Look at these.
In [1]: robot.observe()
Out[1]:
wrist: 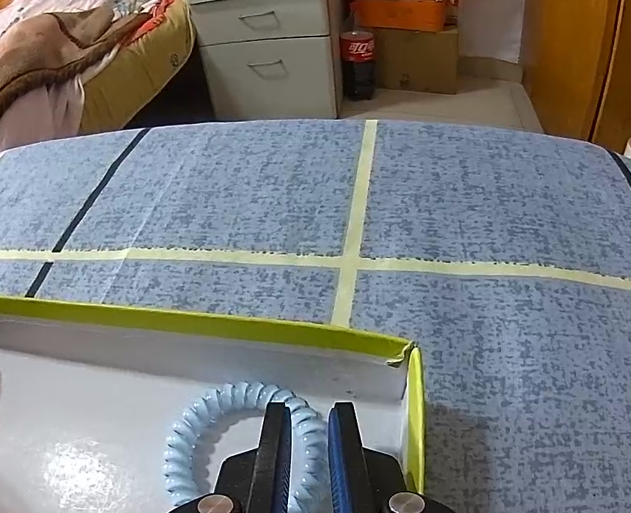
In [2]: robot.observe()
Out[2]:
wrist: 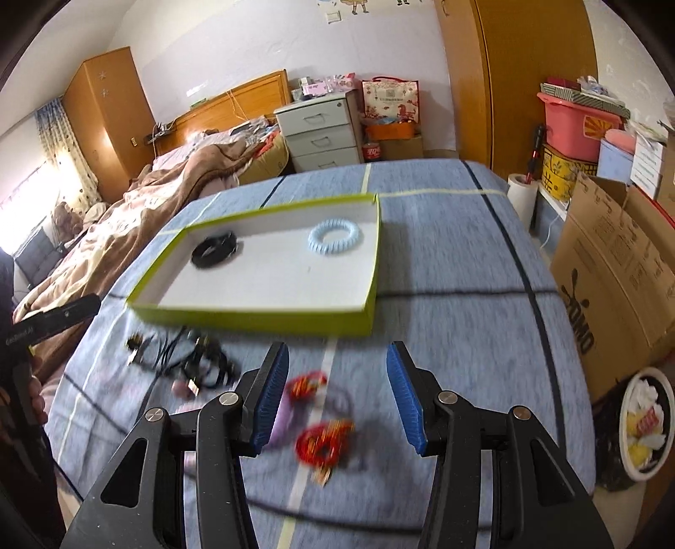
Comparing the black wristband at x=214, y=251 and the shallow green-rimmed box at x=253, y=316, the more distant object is the black wristband.
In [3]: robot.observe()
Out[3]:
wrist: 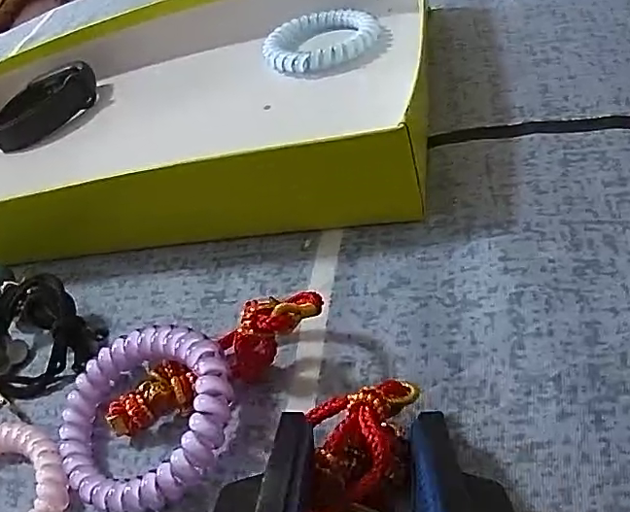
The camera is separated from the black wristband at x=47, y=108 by 0.27 meters.
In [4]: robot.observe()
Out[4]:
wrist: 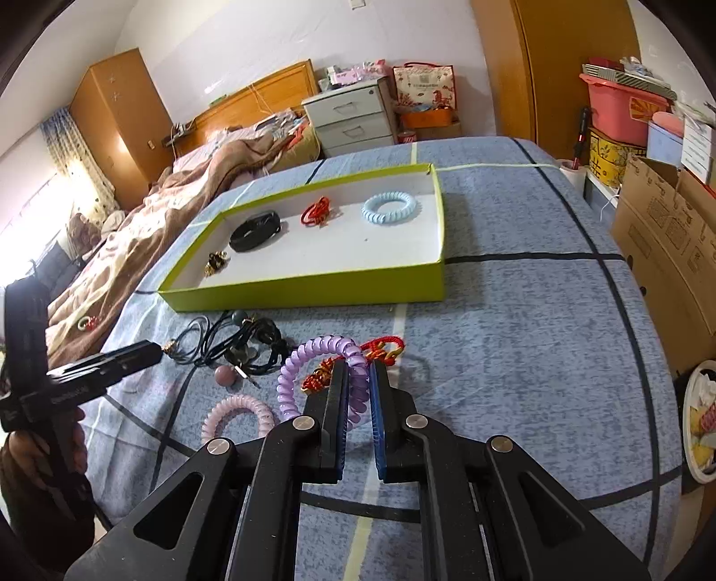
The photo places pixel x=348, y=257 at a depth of 0.22 meters.
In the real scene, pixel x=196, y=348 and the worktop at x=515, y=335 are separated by 0.24 meters, point to point.
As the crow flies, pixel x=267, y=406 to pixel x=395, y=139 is 1.46 meters.
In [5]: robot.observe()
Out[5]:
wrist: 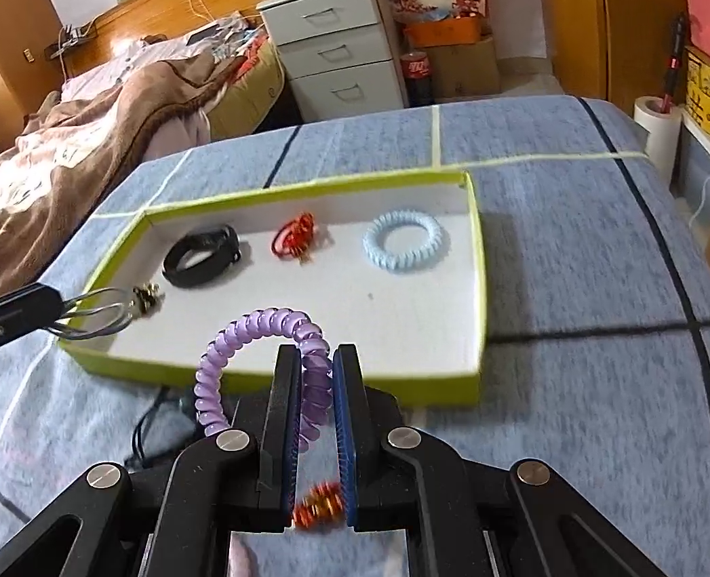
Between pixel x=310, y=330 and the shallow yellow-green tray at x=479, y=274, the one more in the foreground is pixel x=310, y=330.
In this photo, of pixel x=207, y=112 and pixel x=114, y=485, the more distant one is pixel x=207, y=112.
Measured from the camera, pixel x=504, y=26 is 1.41 meters away.
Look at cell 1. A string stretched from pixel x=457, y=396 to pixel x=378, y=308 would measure 0.05 meters.
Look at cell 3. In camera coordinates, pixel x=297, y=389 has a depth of 0.14 meters.
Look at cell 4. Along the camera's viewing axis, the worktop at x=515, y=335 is 0.14 meters out.
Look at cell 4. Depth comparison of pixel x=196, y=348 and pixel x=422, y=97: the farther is pixel x=422, y=97.
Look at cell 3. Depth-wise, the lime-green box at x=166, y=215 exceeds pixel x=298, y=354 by 0.03 meters.
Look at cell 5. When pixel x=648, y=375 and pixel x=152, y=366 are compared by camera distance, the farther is pixel x=152, y=366.
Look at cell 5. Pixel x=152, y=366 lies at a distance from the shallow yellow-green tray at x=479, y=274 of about 0.19 meters.
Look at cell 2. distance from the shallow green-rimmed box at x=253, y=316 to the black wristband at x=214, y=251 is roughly 0.14 meters
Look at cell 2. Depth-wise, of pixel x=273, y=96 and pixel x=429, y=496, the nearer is pixel x=429, y=496.
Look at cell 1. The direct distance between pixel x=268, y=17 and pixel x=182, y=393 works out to 1.18 meters.
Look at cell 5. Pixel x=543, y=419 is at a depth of 0.17 meters.
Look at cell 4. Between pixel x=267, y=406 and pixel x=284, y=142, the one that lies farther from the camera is pixel x=284, y=142.
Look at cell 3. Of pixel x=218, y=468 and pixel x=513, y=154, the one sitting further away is pixel x=513, y=154.
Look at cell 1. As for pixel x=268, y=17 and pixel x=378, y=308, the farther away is pixel x=268, y=17.
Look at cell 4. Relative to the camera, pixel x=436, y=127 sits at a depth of 1.29 meters.
